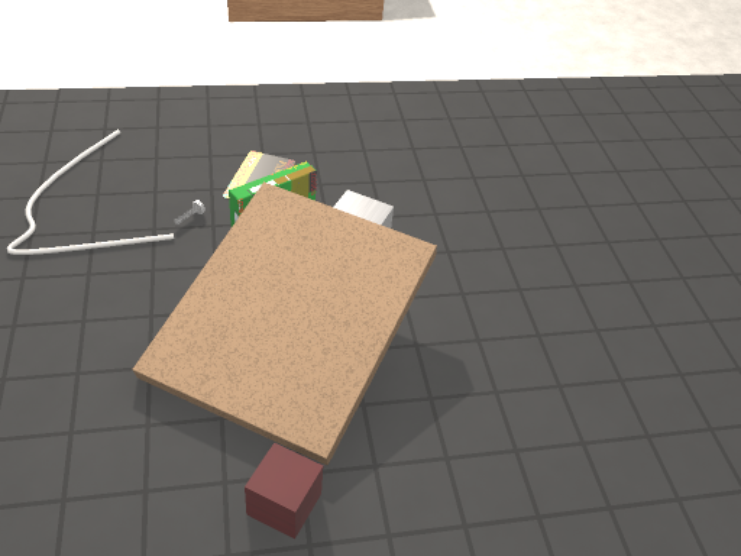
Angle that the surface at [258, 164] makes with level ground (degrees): 0
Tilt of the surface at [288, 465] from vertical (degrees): 90
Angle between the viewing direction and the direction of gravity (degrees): 45
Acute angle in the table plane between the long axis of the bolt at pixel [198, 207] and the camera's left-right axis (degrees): 53
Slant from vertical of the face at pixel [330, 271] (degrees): 77
